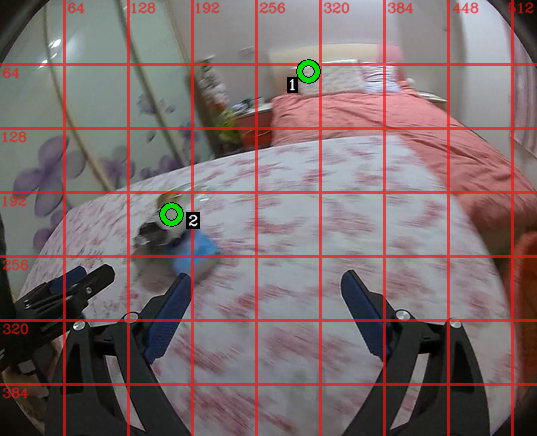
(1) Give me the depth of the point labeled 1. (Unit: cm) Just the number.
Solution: 157.4
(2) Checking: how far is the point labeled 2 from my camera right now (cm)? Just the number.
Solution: 19.4
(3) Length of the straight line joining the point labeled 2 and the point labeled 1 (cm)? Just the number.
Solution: 201.4
